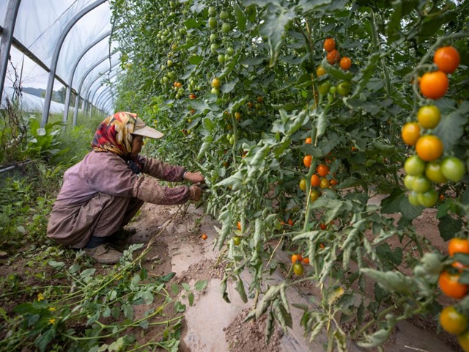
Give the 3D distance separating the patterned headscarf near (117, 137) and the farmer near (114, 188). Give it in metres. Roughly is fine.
0.3 m

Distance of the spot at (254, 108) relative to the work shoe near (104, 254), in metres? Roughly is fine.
1.3 m

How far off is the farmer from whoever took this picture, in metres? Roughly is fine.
1.9 m

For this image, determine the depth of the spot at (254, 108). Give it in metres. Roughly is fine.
1.4 m

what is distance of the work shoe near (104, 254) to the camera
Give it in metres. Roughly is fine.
2.0 m

